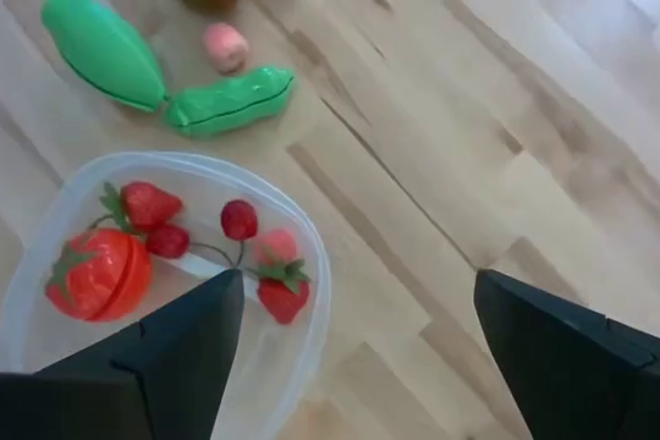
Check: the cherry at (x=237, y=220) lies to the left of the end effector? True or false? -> true
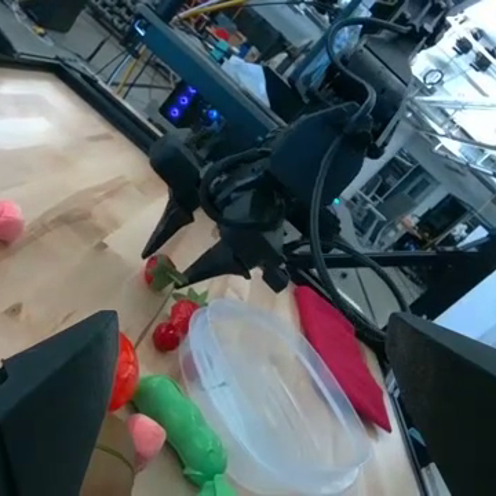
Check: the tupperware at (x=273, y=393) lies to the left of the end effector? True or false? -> false
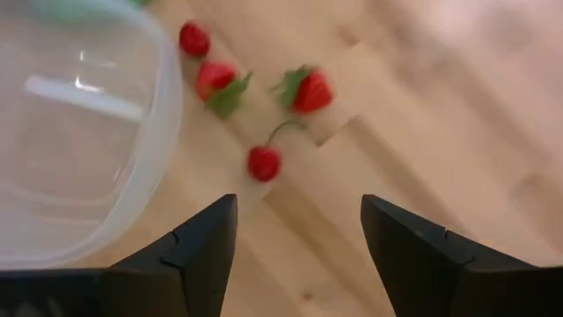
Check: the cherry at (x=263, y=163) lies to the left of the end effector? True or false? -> true
